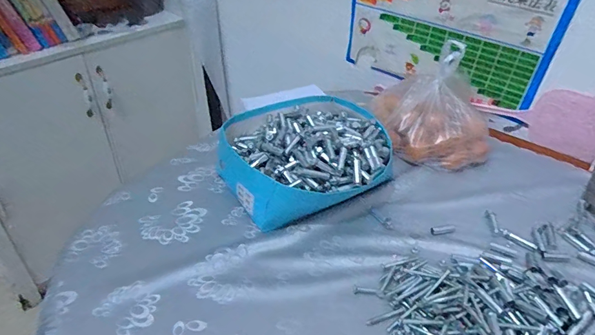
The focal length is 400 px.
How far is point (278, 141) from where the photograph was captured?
667 mm

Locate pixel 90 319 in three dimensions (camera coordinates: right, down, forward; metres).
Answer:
(-0.260, 0.190, 0.503)

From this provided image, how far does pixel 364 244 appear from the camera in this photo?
626mm

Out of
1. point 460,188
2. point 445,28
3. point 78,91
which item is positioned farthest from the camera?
point 78,91

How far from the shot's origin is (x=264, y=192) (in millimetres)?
627

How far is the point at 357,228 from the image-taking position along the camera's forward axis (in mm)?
652

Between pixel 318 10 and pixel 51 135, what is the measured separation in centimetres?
97.5

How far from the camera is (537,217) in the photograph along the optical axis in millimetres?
673

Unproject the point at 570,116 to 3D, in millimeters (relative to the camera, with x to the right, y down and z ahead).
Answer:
(551, -103, 807)

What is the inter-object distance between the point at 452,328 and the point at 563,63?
1.934ft

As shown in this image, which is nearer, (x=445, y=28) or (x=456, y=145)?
(x=456, y=145)

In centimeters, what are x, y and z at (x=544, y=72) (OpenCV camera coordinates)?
(49.5, -19.1, 80.2)

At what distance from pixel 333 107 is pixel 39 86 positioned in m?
0.837

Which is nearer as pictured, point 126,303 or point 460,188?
point 126,303

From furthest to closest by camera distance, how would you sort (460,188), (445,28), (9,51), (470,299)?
1. (9,51)
2. (445,28)
3. (460,188)
4. (470,299)

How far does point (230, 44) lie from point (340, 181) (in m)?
0.978

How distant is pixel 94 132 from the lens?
1.281 m

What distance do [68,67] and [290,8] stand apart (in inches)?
29.39

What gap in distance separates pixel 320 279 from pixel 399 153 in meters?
0.329

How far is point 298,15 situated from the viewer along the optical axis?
1.447 m

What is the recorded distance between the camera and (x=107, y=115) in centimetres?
126.9

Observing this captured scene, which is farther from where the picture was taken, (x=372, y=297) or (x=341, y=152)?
(x=341, y=152)

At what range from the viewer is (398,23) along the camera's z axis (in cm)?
94.3
